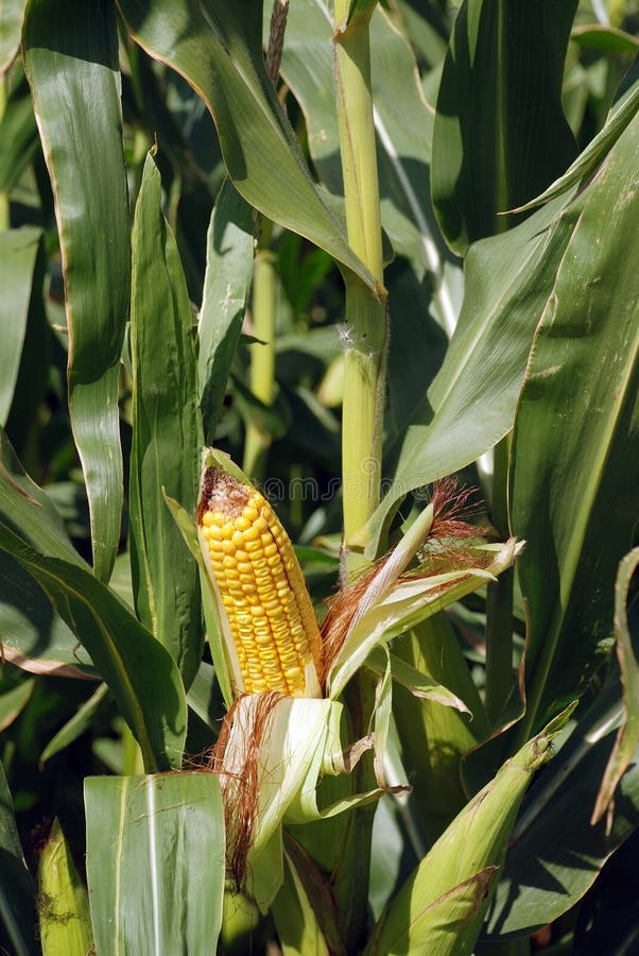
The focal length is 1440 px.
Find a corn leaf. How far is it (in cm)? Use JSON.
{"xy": [163, 430], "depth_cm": 68.2}
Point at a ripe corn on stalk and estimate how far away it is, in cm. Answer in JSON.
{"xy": [259, 590], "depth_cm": 61.9}
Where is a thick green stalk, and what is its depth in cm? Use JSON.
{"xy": [360, 408], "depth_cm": 68.8}
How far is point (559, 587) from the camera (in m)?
0.679
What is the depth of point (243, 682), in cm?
65.9
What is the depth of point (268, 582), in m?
0.618
